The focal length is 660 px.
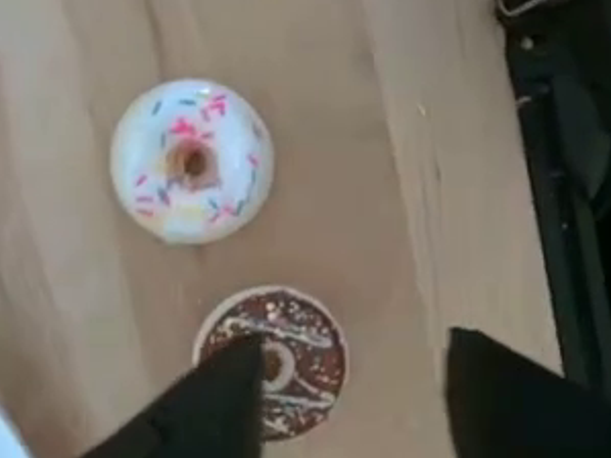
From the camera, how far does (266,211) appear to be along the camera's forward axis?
21.9 cm

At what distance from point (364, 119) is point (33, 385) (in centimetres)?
13.9

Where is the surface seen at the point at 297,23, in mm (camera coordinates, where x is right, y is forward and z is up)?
(-3, 219, 68)

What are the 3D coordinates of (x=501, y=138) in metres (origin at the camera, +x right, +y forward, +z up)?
(0.067, 0.228, 0.031)

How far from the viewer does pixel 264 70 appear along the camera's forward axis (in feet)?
0.715

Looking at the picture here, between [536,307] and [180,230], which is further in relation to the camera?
[536,307]

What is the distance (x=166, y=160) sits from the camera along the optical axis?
0.647 feet

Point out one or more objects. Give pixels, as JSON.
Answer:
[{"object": "tiny brown donut", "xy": [272, 358]}]

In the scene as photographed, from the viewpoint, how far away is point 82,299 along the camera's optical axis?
0.212 meters

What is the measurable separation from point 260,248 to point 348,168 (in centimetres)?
4.0

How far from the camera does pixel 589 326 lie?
23.3cm

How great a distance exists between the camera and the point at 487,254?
0.751ft

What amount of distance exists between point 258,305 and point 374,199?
5.4cm

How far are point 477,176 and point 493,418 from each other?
154mm

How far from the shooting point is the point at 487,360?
9.1 centimetres

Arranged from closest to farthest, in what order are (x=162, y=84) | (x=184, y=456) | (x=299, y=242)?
(x=184, y=456) < (x=162, y=84) < (x=299, y=242)

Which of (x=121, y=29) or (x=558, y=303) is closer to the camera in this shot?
(x=121, y=29)

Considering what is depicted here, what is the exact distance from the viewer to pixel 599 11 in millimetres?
186
